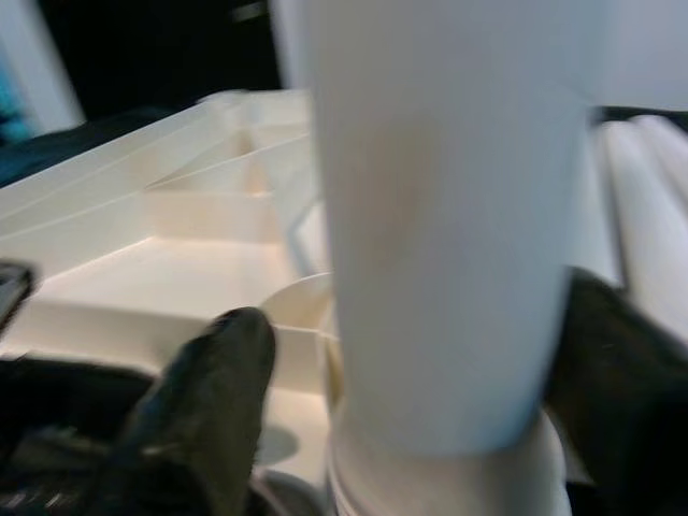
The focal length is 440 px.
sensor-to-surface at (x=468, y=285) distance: 63 millimeters.
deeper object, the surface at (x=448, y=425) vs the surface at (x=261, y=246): The surface at (x=261, y=246).
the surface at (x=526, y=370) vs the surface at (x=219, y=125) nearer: The surface at (x=526, y=370).
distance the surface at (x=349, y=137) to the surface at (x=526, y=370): 48 millimeters.
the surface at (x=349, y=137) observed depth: 57 millimeters.
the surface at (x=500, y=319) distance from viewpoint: 66 millimeters.
